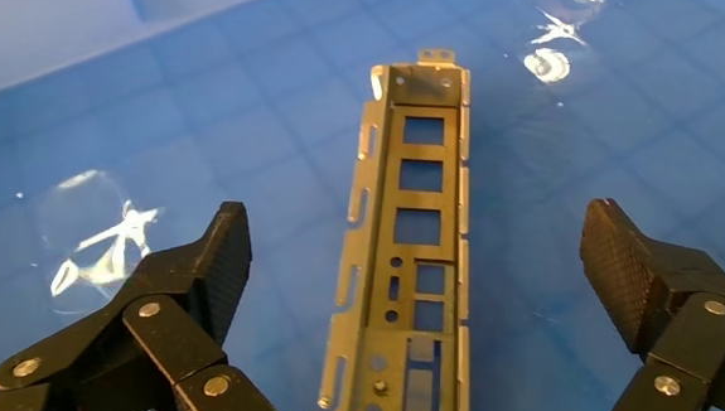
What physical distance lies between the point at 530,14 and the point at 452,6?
35 mm

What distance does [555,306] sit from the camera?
0.163 m

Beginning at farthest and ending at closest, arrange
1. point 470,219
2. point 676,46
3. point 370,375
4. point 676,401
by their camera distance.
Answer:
point 676,46
point 470,219
point 370,375
point 676,401

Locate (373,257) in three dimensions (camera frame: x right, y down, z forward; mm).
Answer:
(3, 15, 157)

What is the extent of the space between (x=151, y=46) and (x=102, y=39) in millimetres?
20

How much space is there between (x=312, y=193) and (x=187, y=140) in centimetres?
5.6

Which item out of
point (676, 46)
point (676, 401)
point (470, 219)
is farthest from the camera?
point (676, 46)

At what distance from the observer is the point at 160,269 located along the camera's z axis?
0.406 ft

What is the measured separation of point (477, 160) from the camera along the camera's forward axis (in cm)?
19.6

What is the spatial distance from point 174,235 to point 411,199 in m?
0.080

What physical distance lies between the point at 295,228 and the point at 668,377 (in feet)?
0.406

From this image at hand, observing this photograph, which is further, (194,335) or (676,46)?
(676,46)

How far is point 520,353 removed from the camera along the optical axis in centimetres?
15.6

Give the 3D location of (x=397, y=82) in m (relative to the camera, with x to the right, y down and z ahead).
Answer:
(0.013, -0.043, 0.192)

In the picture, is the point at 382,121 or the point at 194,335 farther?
the point at 382,121

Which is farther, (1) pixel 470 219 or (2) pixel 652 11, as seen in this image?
(2) pixel 652 11

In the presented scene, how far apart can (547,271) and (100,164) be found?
0.536 ft

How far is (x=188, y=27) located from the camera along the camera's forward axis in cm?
24.9

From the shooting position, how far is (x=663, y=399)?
0.264 ft

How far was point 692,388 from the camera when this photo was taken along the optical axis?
0.082m

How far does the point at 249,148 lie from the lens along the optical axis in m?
0.206

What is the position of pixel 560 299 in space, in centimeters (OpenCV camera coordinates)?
(6.0, 2.8, 16.4)

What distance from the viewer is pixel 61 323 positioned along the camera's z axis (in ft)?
0.561
